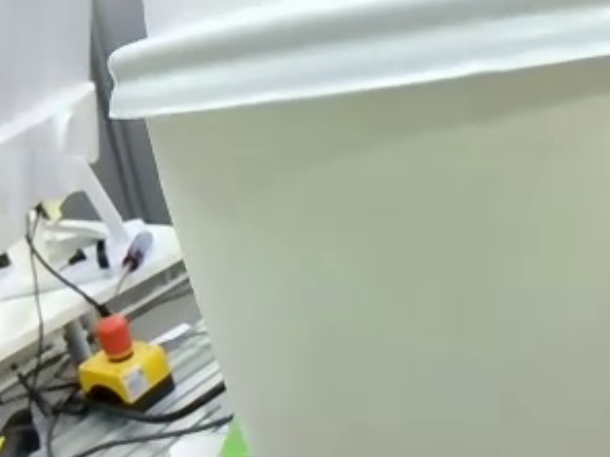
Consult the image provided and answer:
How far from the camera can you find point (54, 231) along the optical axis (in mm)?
1154

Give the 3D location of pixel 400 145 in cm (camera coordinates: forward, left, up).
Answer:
(6.5, -0.8, 0.7)

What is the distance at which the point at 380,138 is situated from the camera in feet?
0.22

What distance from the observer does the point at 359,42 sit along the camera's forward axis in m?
0.07

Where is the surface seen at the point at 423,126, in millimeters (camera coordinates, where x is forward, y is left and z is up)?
(65, -10, 9)

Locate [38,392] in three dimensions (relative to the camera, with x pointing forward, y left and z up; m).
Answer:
(0.875, 0.332, -0.202)

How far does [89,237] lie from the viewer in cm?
110.2

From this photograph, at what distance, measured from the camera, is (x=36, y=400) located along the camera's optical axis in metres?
0.87

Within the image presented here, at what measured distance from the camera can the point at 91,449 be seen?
2.499 feet

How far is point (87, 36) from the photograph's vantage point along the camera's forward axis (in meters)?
1.23

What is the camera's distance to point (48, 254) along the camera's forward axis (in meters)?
1.08

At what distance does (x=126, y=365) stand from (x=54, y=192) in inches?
10.27

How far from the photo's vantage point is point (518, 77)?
6.3 cm
